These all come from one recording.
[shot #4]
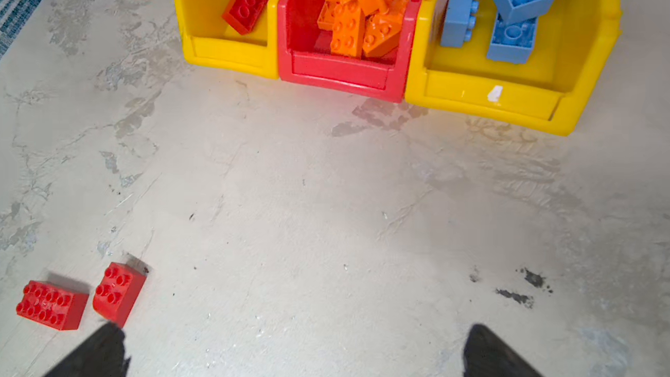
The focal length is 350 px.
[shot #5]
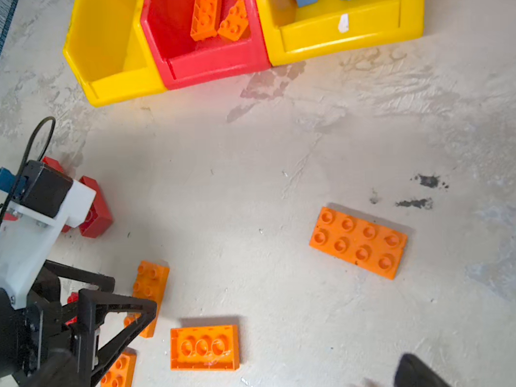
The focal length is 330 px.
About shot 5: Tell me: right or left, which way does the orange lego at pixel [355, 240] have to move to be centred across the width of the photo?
left
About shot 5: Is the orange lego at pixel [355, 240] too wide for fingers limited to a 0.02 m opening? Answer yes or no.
yes
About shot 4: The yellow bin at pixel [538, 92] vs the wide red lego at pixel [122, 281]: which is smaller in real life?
the wide red lego
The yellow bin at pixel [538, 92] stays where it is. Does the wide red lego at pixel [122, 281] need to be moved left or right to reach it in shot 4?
right
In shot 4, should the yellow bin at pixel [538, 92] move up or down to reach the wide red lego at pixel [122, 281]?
down
